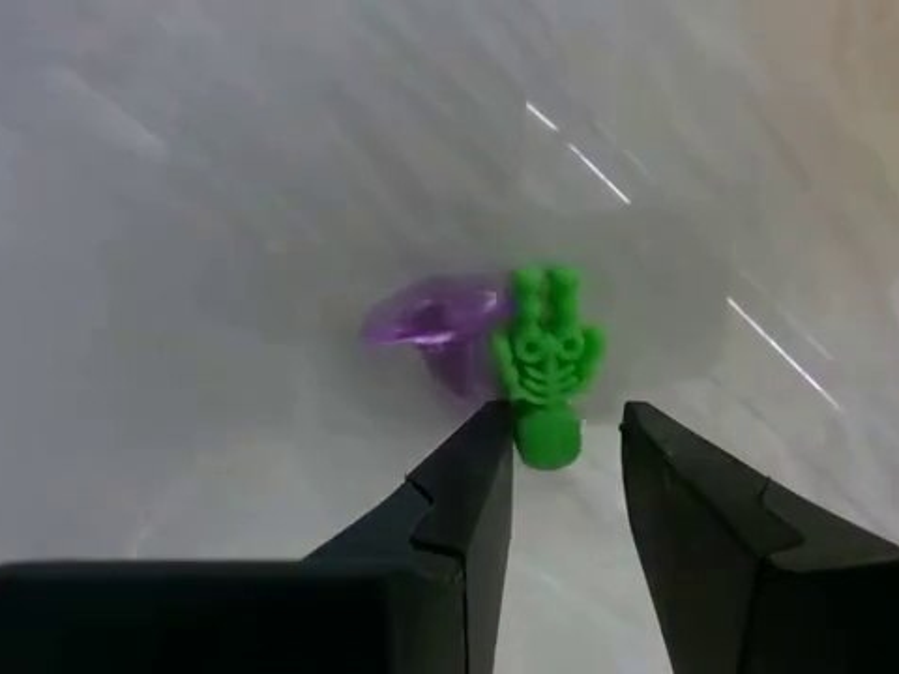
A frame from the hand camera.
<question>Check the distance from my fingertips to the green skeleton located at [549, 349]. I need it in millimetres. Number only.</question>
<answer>21</answer>
